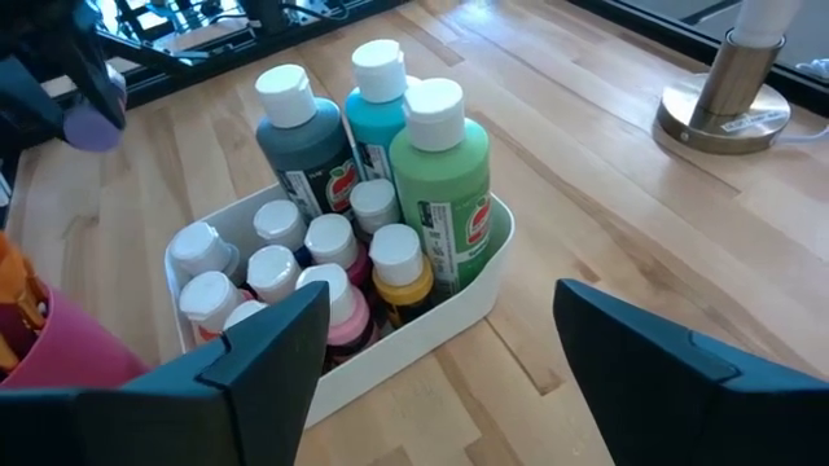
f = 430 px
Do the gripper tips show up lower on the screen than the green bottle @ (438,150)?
Yes
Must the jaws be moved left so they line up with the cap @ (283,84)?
Yes
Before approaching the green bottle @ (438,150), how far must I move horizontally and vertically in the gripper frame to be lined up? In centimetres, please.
0.1cm right, 2.1cm up
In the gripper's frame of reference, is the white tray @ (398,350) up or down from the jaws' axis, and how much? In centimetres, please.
10.2cm down
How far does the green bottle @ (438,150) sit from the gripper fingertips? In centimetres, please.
10.2cm
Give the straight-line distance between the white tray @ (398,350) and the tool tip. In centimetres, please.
15.7cm
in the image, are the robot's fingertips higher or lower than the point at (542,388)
Higher
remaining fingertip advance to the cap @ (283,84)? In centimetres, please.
13.1cm
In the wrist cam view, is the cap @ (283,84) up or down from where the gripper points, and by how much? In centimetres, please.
4.9cm up
